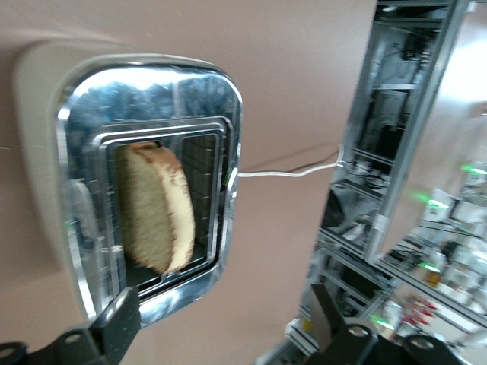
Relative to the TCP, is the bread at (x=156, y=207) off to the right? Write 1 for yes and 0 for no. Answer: 0
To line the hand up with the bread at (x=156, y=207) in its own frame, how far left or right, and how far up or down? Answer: 5.5 centimeters to the left / 3.5 centimeters up
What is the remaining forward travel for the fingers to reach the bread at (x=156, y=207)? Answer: approx. 6.1 centimeters
